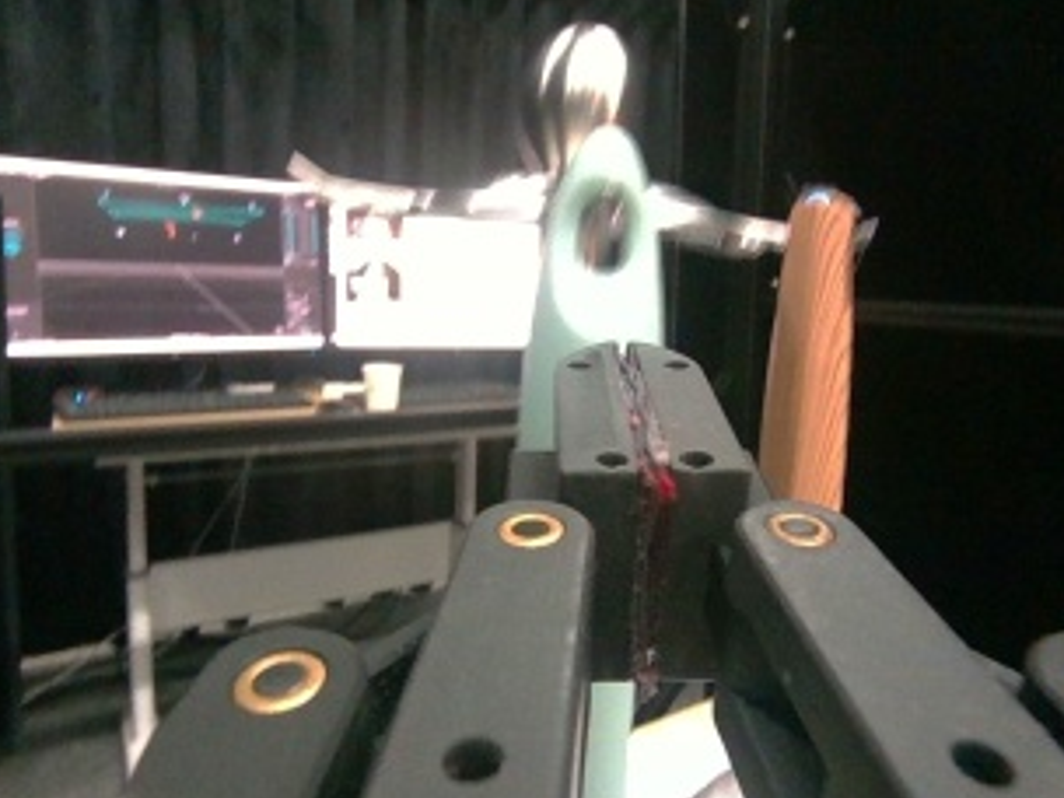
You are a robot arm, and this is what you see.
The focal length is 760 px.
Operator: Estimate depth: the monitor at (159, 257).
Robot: About 1440 mm.
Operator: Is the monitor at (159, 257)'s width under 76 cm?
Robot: yes
